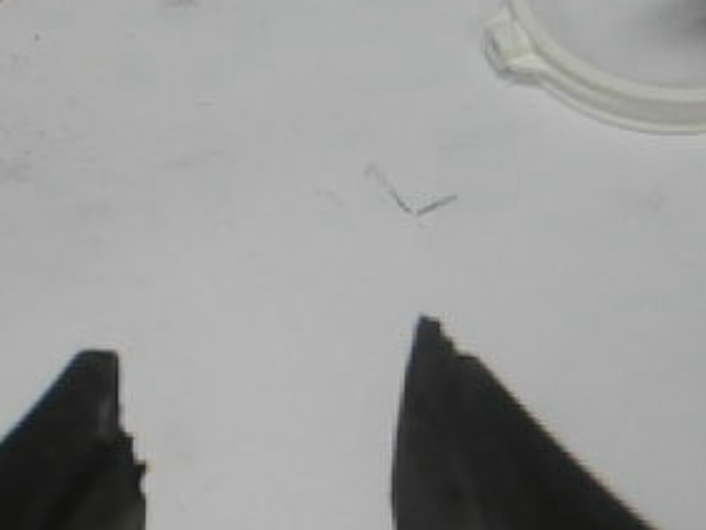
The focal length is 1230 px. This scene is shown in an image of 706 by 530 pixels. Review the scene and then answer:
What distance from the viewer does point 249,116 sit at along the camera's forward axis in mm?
472

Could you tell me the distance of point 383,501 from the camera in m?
0.393

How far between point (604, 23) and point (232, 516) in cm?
24.9

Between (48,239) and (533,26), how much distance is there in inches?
7.85

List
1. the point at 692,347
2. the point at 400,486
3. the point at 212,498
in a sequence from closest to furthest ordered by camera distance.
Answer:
1. the point at 400,486
2. the point at 212,498
3. the point at 692,347

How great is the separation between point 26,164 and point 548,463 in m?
0.388

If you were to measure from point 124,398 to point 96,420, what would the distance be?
0.311 meters

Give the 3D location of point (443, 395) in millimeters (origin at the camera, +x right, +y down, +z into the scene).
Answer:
(8, 11, 111)

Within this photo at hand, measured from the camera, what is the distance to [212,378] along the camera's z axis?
1.357ft

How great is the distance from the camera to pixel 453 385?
0.112m

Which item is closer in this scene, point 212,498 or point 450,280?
point 212,498

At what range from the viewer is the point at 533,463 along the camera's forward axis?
9.9 cm

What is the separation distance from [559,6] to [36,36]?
0.214 meters

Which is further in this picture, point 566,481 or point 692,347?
point 692,347

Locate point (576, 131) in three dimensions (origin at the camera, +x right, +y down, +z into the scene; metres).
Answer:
(0.085, -0.051, 0.471)

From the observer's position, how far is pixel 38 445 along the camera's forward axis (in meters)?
0.100

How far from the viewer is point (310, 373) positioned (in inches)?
16.37

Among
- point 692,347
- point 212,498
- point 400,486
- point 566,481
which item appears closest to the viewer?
point 566,481

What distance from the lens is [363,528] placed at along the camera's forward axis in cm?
38.9

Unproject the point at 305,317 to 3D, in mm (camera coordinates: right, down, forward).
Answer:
(-17, 18, 426)

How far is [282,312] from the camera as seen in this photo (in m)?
0.427

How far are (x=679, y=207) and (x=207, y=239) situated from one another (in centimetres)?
17.1
